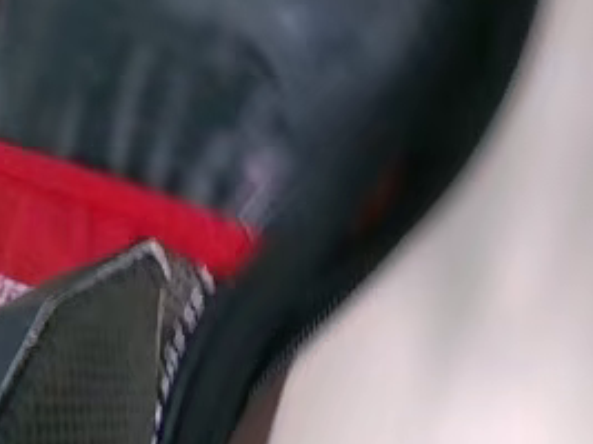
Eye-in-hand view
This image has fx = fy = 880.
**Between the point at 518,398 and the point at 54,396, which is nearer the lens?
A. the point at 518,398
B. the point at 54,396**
B.

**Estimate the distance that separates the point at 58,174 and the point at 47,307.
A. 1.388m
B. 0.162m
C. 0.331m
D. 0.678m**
B.

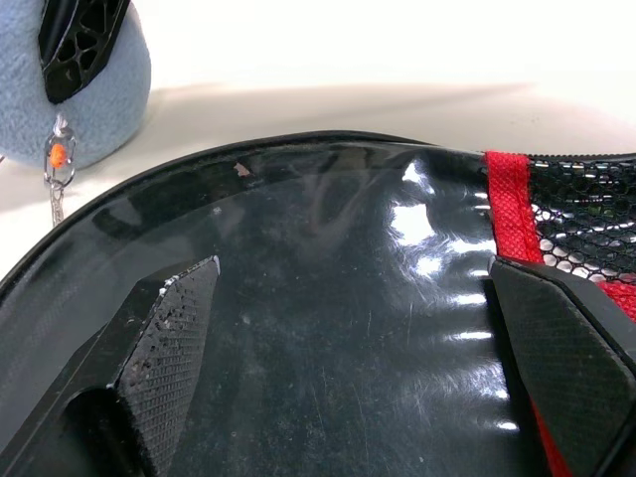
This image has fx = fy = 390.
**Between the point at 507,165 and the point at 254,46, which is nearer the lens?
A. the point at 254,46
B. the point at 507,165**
B.

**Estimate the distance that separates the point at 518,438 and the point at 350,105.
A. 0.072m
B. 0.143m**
B.

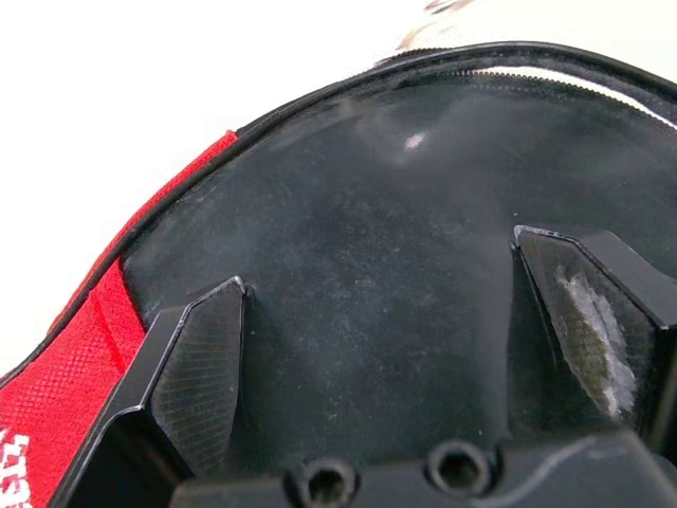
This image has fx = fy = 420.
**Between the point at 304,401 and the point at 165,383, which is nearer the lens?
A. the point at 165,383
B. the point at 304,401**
A.

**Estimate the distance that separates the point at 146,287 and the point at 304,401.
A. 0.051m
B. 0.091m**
A.

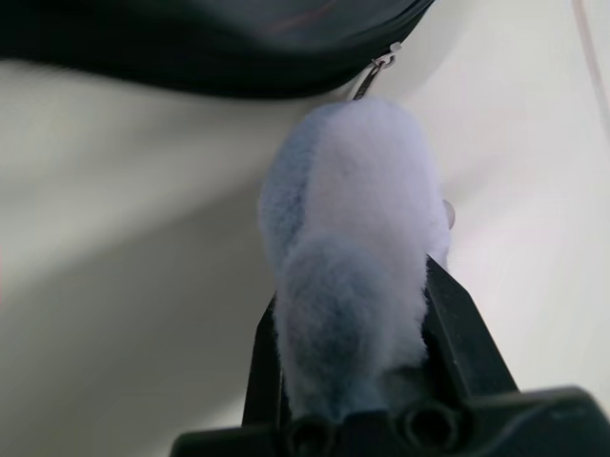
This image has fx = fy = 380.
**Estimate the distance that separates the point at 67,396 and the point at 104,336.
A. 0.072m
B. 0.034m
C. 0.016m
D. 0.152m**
C.

